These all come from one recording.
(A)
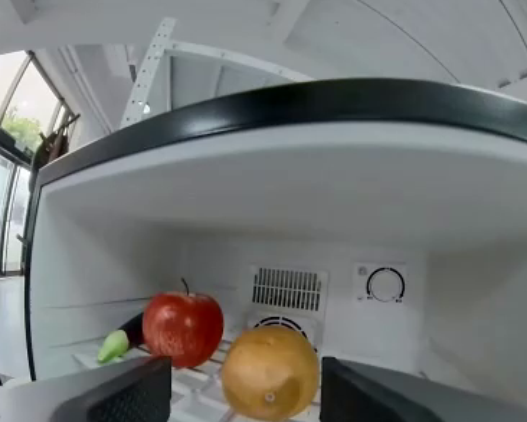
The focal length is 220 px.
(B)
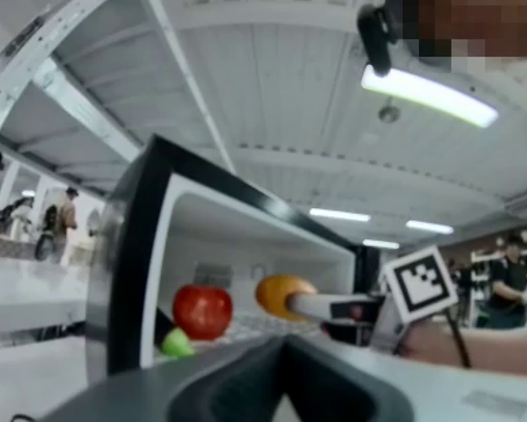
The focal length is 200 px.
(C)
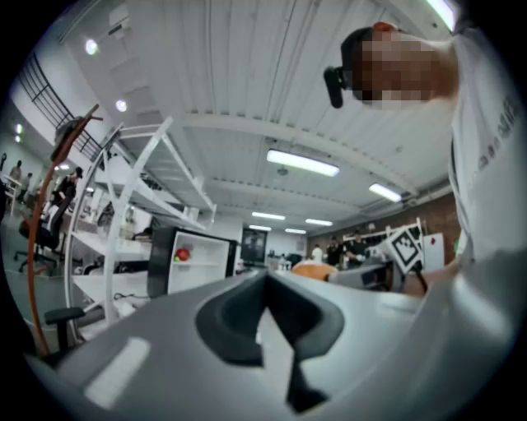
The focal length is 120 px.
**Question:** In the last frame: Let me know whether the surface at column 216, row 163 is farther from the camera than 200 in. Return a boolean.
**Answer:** false

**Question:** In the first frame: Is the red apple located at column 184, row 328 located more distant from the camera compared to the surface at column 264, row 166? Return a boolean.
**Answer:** true

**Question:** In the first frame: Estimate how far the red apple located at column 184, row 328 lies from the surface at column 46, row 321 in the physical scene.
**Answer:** It's about 5.5 in.

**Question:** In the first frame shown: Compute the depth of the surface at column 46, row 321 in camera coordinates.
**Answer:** Somewhere near 5.0 in.

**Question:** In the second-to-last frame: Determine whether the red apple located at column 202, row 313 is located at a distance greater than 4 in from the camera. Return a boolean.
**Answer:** true

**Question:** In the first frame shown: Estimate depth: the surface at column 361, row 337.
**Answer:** 8.7 in.

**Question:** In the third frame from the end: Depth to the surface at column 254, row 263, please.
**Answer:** Around 11.2 in.

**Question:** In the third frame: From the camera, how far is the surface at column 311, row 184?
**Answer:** Around 117.0 in.

